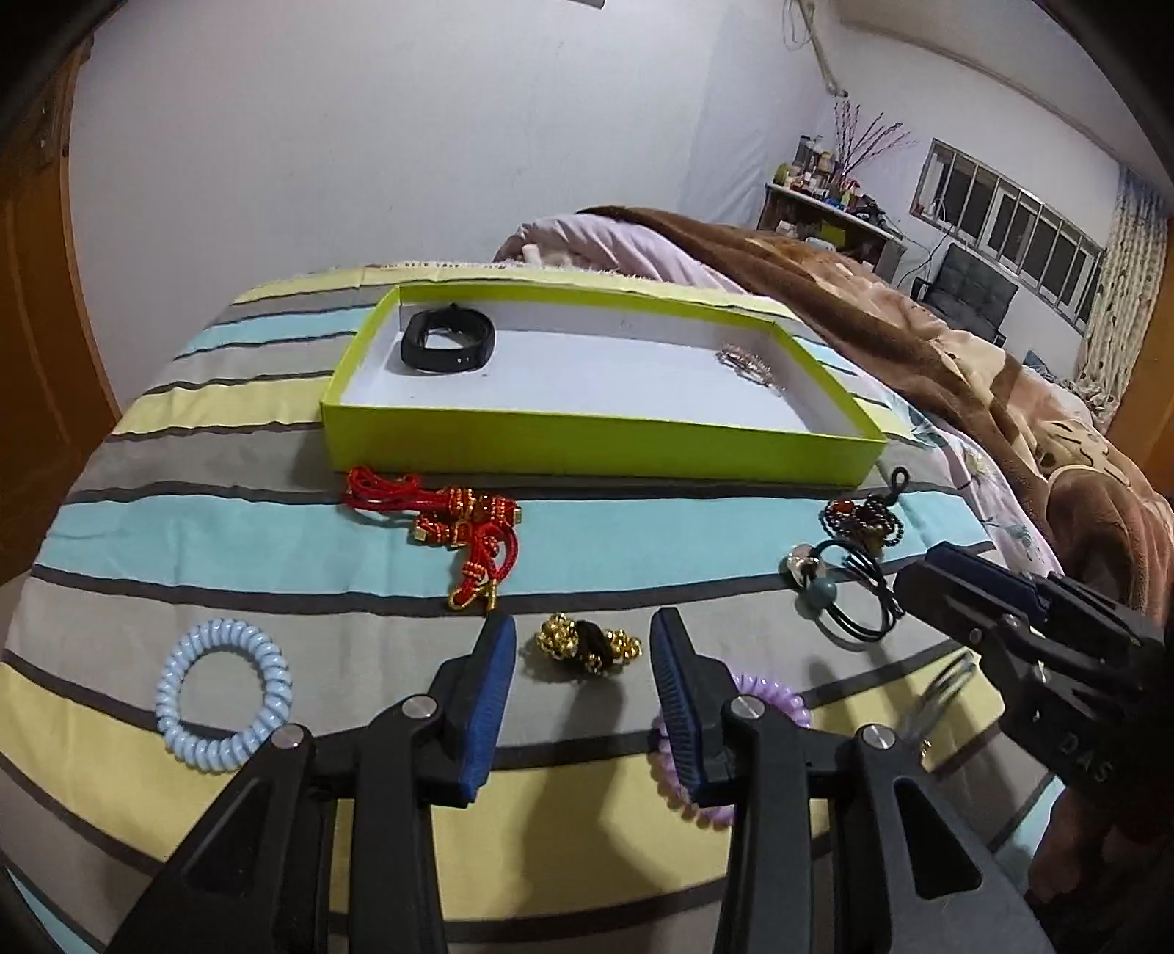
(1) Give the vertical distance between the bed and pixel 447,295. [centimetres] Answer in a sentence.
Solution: Its height is 2.2 cm.
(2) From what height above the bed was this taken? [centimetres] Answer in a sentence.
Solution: It's 13.1 cm up.
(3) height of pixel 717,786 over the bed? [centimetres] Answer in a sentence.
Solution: It's 5.7 cm up.
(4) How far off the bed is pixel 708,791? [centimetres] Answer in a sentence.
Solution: It's 5.6 cm up.
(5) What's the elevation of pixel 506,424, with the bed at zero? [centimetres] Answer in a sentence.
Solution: It's 2.9 cm up.
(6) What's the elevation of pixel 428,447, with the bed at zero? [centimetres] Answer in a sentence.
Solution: Its height is 1.7 cm.
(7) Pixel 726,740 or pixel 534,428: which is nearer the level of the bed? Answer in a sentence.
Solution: Pixel 534,428 is lower.
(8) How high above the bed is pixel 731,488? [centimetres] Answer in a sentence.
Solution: It's 0.0 cm up.
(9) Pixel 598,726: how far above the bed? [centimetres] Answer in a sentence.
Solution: It's 0.0 cm up.
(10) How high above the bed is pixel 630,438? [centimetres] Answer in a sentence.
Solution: It's 2.4 cm up.
